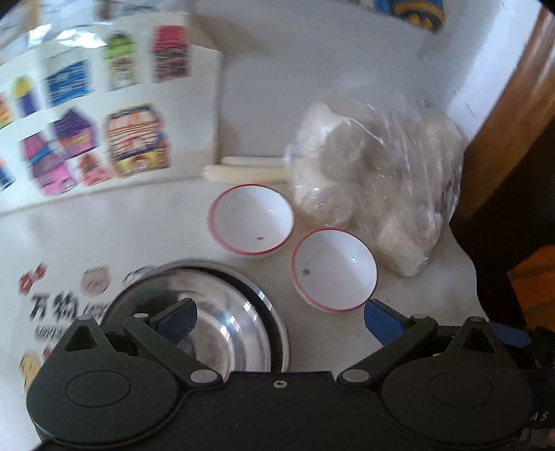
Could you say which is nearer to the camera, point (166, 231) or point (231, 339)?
point (231, 339)

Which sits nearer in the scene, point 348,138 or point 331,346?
point 348,138

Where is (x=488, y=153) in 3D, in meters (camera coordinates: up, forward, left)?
(0.122, 0.266, -0.297)

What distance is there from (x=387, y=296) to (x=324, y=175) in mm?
158

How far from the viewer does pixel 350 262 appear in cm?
27.9

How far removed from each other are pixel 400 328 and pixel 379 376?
4.3cm

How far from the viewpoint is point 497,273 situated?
42.0 centimetres

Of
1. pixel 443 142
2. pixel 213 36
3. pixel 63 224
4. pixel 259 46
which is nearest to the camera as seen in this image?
pixel 213 36

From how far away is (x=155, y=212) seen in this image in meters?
0.300

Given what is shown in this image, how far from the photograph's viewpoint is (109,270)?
0.831 feet

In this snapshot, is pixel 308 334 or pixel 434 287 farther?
pixel 434 287

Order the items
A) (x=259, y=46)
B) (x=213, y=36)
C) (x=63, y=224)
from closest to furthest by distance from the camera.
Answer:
(x=213, y=36)
(x=259, y=46)
(x=63, y=224)

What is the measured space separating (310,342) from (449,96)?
0.401m

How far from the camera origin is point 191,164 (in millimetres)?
314

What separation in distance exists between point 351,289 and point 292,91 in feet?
0.760

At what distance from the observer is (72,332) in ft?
0.217

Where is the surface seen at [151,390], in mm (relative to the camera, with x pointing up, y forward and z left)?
(-37, 49, 31)

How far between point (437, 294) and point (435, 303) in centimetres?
1.5

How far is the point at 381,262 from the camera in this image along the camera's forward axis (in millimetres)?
295

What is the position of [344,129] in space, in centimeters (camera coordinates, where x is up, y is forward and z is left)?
(9.6, 20.7, -5.6)

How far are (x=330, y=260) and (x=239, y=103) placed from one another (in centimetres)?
20.8

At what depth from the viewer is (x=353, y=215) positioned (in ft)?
0.960

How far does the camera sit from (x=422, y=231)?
230mm
